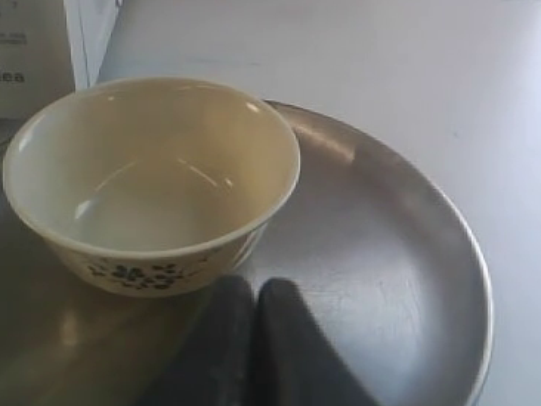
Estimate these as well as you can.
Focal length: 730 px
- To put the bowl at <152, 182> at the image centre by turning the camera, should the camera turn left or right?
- Left
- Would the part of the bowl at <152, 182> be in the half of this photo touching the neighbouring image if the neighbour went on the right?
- No
